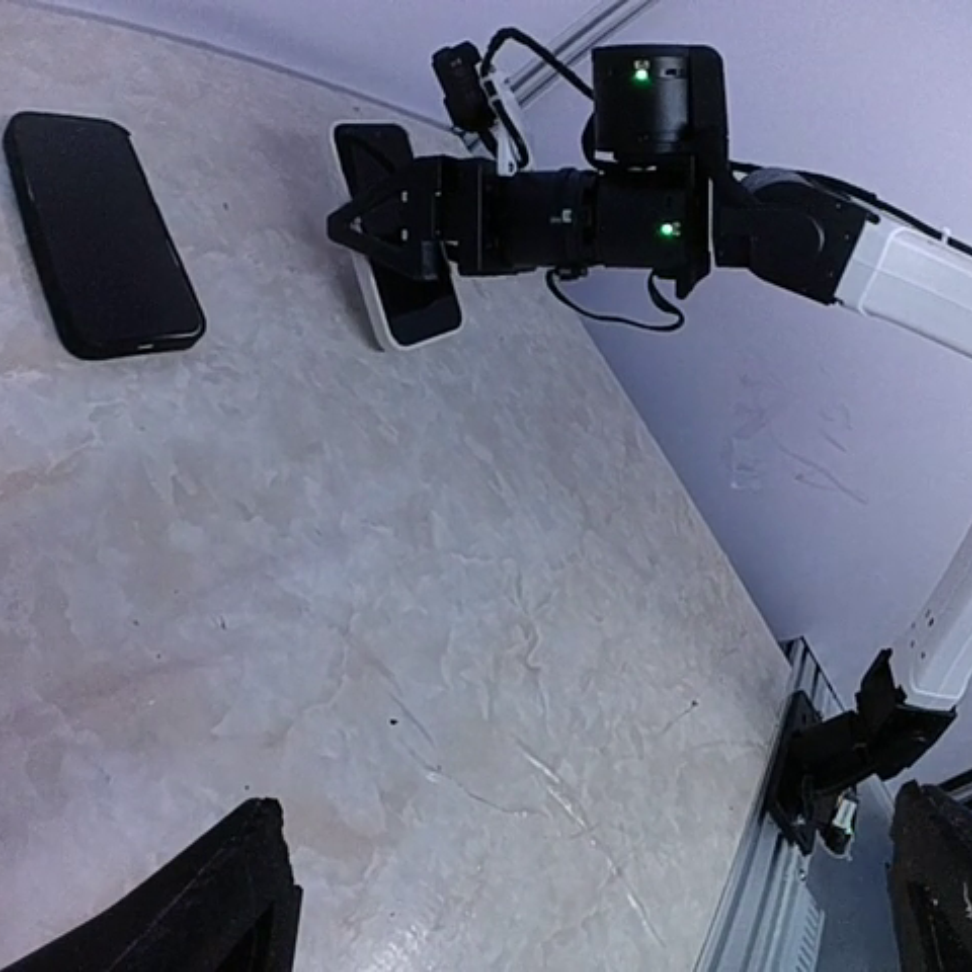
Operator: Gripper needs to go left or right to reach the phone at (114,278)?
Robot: left
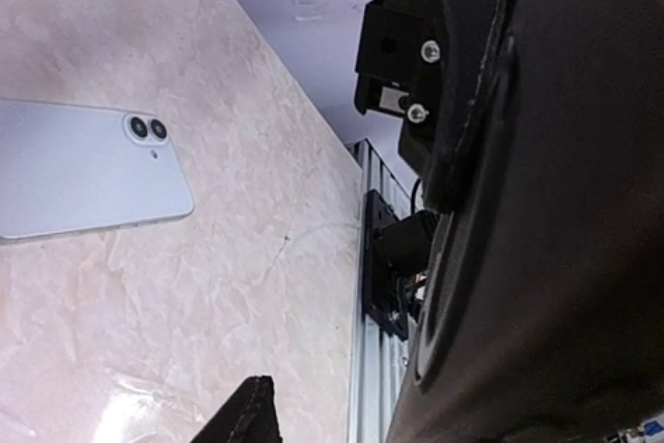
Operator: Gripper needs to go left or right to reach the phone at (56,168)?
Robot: left
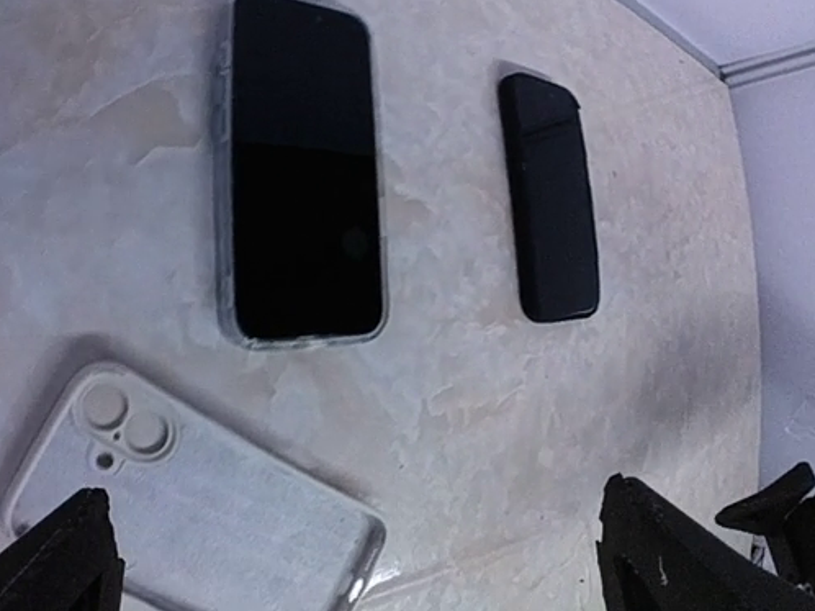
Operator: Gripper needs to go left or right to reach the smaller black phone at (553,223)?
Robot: right
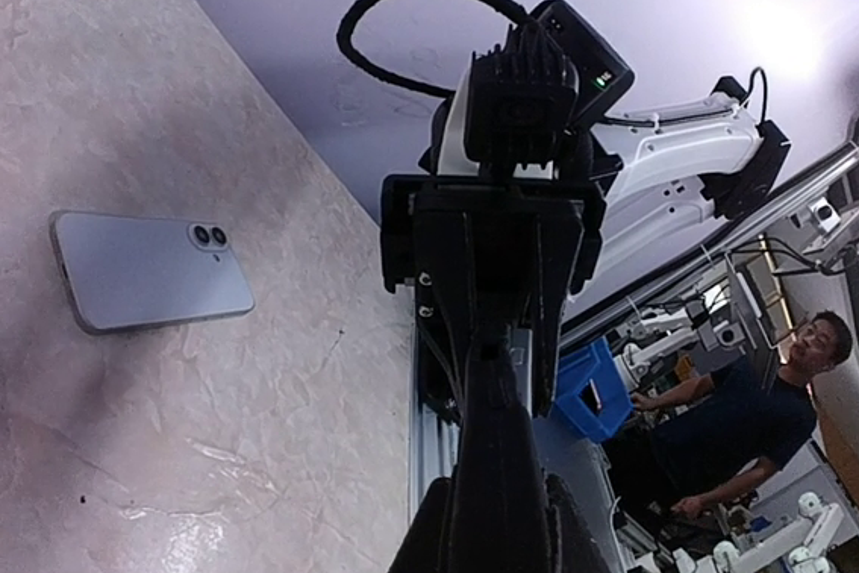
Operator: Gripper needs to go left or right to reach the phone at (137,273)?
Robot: left
